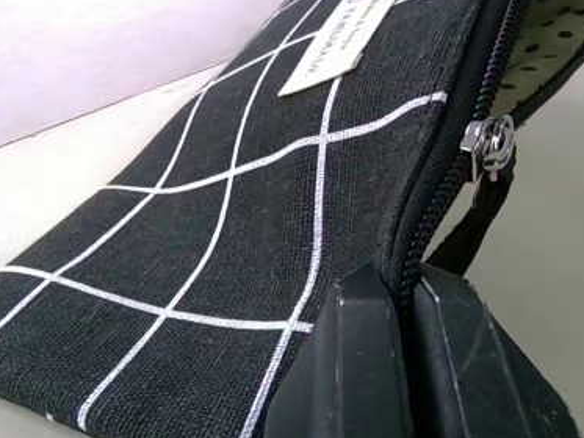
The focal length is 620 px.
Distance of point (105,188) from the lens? about 198 mm
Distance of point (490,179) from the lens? about 108 mm
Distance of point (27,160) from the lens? about 210 mm
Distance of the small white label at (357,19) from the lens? about 160 mm
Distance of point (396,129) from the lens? about 117 mm
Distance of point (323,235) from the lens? about 118 mm
